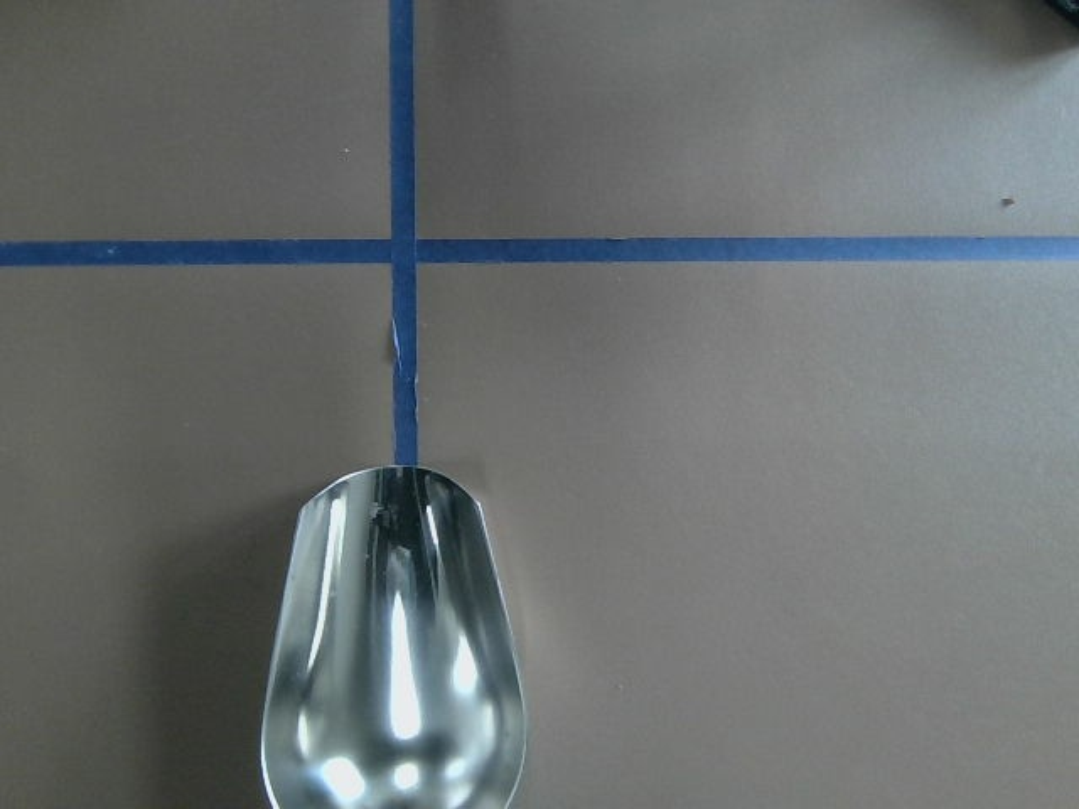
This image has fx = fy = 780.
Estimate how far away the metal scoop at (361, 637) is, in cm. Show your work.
True span ≈ 9.0 cm
Edge pixels: (277, 637), (511, 637)
Apparent span = 511 − 277 = 234 px
Depth = focal length × true span ÷ apparent span = 780 × 9.0 ÷ 234 = 30.0 cm
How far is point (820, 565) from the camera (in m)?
0.34
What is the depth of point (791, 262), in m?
0.33
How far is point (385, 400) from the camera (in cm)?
32.5
